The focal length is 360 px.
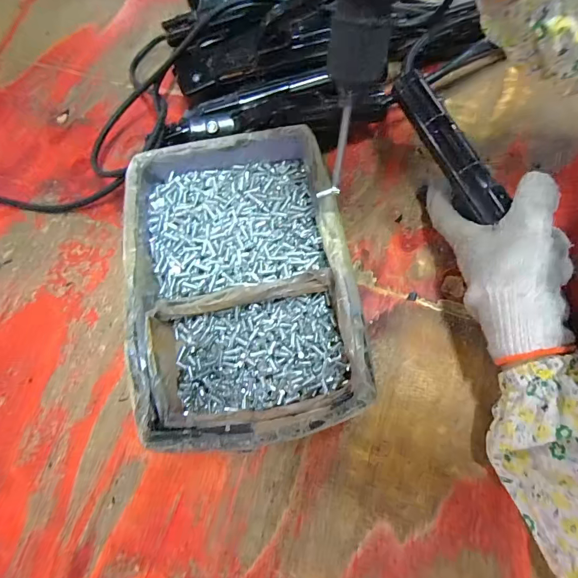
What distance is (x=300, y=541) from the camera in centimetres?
26.6

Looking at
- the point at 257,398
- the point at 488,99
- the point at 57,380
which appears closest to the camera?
the point at 257,398

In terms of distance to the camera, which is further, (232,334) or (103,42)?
(103,42)

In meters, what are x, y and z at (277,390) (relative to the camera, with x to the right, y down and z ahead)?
(-0.009, 0.078, 0.274)

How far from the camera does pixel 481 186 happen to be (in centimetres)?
29.2

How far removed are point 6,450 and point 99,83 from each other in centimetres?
41.4

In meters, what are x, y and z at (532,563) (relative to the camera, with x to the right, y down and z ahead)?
(0.172, 0.194, 0.252)

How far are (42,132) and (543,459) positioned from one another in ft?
1.899

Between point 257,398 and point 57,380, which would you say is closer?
point 257,398

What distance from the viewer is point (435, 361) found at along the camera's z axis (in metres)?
0.306

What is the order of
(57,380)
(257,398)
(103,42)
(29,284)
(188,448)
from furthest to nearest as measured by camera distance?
(103,42) > (29,284) > (57,380) > (257,398) > (188,448)

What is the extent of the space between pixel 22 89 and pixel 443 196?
20.57 inches

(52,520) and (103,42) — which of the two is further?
(103,42)

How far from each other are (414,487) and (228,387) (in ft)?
0.536

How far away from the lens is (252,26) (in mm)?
385

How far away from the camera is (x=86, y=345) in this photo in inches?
12.83

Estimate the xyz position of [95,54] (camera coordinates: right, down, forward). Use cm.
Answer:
(-25.2, -30.6, 46.4)

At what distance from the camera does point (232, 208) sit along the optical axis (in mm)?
332

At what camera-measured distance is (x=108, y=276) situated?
351mm

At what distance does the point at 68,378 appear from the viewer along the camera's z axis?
1.036ft

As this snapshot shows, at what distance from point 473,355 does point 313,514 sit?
18.5 cm

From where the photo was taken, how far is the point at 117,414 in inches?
11.97

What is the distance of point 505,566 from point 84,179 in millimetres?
515
